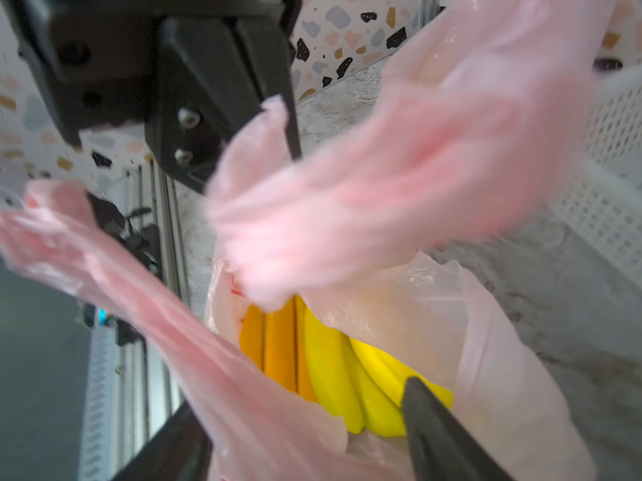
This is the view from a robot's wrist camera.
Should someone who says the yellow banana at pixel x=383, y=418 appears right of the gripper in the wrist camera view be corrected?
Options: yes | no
no
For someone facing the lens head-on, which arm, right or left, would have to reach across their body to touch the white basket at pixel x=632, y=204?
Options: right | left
right
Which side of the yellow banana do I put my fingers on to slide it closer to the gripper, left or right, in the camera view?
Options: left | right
right
